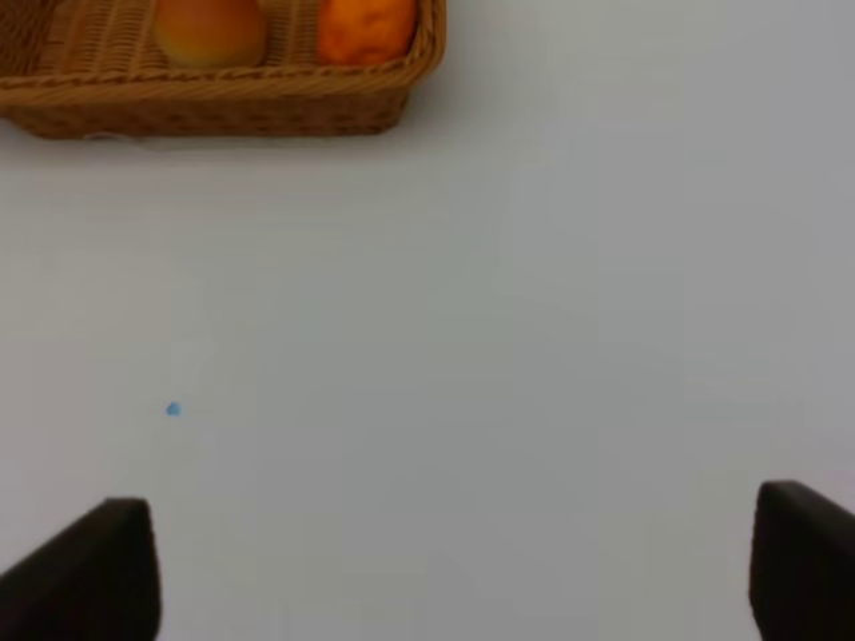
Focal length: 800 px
find the forward offset of the peach at (203, 34) from the fingertips along the approach axis
Report lengths in metres. Format: JSON
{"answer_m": 0.400}
If I want the fingers aimed exactly at the orange at (361, 32), how do I shift them without going forward? Report lengths in metres. Format: JSON Positive means right and down.
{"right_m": -0.038, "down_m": -0.053}
If I want the fingers aimed exactly at the peach at (203, 34), how do I shift them without going forward? Report lengths in metres. Format: JSON Positive means right and down.
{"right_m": -0.131, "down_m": -0.051}
Tell me whether the jaws would still fall short of the orange at (361, 32) once pushed 0.9 meters along their axis. Format: JSON
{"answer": false}
